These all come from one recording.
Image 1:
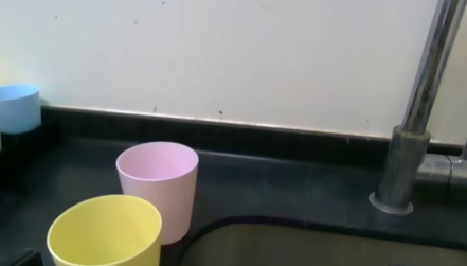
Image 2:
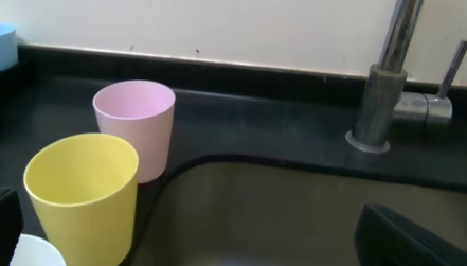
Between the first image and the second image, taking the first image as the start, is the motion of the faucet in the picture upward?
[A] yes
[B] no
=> [A] yes
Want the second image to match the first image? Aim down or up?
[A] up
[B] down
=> [A] up
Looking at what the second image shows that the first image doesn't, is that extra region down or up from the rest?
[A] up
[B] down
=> [B] down
